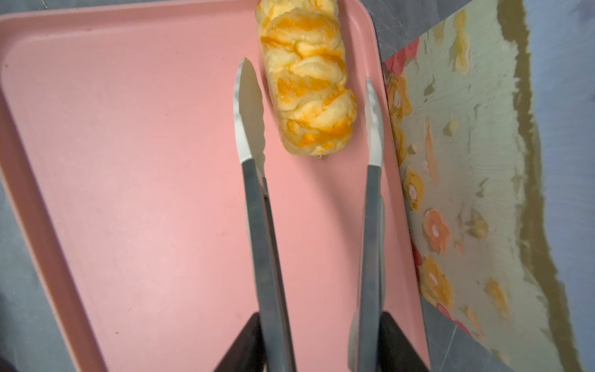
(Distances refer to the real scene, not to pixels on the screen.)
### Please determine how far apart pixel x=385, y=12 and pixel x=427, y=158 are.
Around 135 mm

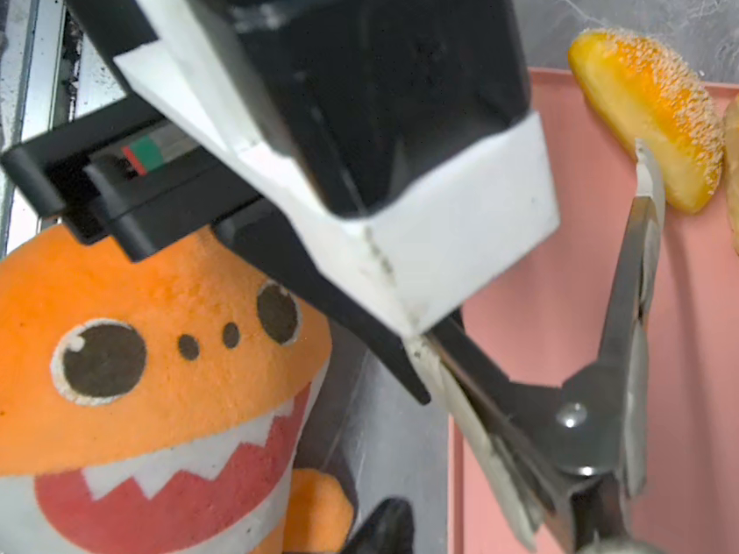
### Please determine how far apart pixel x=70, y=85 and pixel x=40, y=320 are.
Around 160 mm

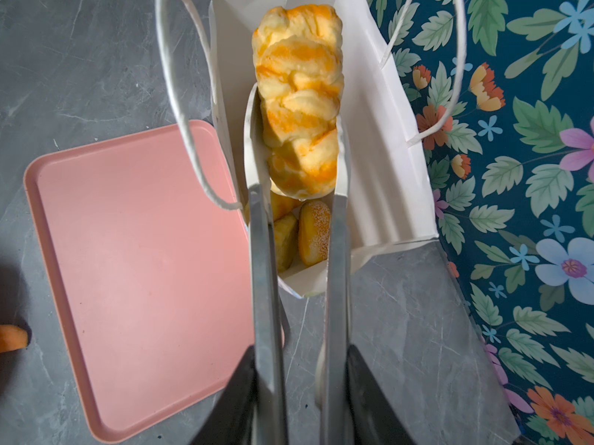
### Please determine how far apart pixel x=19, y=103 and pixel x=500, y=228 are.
Around 752 mm

